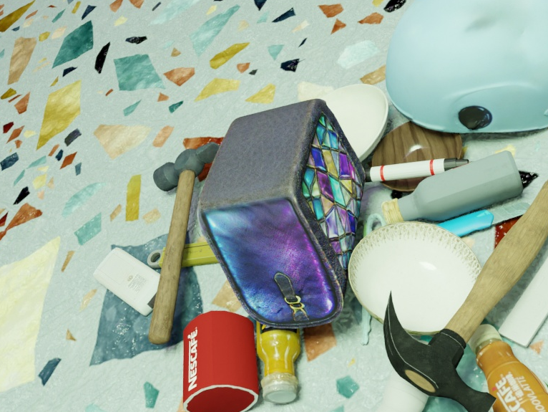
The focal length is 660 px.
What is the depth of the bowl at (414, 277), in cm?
72.4
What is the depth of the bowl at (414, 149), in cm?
85.8
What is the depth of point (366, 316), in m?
0.783
